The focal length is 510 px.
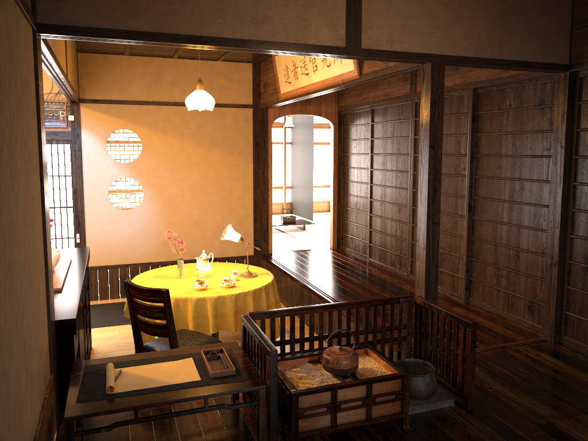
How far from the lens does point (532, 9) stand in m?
3.47

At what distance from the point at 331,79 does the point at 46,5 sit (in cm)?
265

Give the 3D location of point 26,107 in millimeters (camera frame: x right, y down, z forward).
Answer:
(-1113, -410, 2114)

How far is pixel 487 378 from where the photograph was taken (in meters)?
3.24

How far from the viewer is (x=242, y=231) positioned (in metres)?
6.96

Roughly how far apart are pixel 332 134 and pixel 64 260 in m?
4.25

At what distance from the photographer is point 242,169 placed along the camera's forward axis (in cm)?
687

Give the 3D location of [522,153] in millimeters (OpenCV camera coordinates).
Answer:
(1866, -430, 4150)

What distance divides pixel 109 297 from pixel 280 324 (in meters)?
4.12

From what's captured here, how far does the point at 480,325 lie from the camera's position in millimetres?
4220

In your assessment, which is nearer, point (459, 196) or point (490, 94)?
point (490, 94)

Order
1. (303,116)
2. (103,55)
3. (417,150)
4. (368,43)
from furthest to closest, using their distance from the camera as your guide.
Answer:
(303,116), (103,55), (417,150), (368,43)

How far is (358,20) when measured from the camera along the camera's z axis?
3.04m

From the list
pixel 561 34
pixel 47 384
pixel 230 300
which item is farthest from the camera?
pixel 230 300

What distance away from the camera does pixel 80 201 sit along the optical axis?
6.21 m

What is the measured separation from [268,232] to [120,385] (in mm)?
4749

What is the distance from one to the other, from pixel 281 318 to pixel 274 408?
0.66 m

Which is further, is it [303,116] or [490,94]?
[303,116]

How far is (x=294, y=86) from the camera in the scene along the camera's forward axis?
5503mm

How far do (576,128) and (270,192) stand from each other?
13.6 ft

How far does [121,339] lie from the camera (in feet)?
16.7

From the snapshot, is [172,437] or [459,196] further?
[459,196]

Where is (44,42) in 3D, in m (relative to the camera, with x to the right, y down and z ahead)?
(-1.33, -0.87, 2.72)
